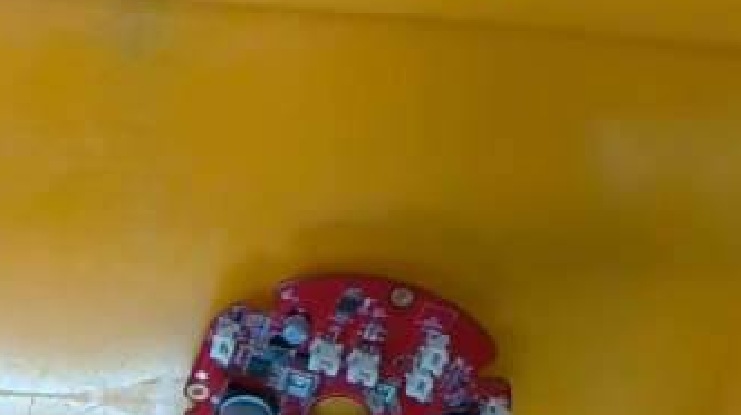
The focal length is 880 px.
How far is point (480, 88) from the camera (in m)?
0.230
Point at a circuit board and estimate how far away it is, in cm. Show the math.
Position in the image: (340, 375)
Opposite edges: (186, 388), (509, 388)
Apparent span = 509 - 186 = 323 px
True span ≈ 9.3 cm
Depth = focal length · true span / apparent span = 880 · 9.3 / 323 = 25.3 cm
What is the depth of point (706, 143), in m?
0.239
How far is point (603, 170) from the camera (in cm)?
24.0
